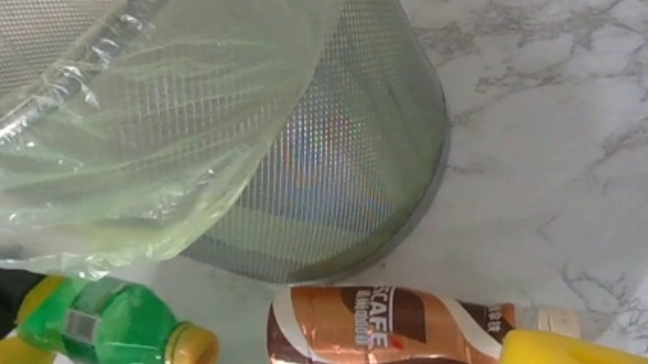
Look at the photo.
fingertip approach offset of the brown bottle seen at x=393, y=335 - 0.174 meters
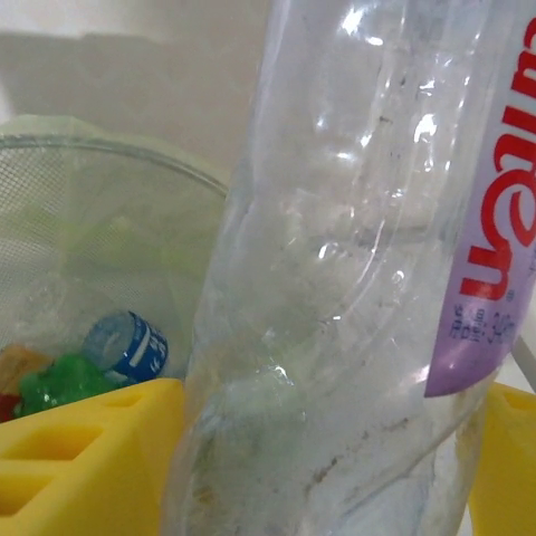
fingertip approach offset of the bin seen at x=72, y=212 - 0.215 meters
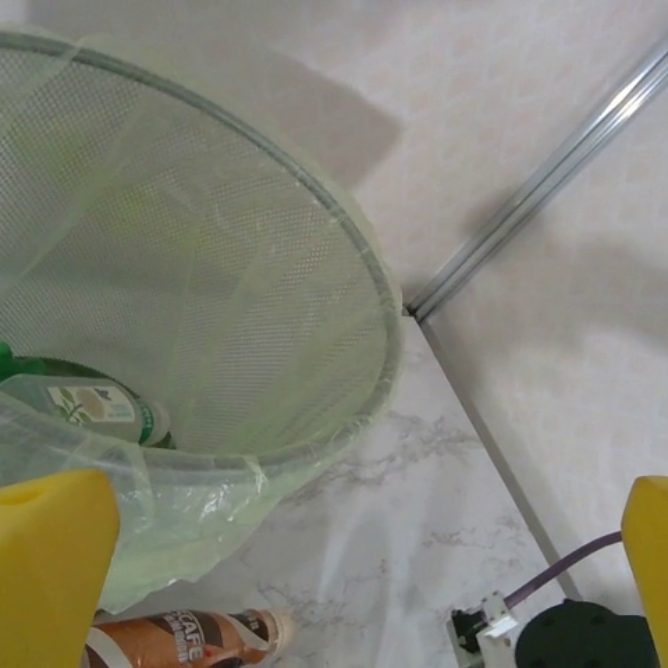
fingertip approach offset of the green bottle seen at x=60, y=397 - 0.232 meters
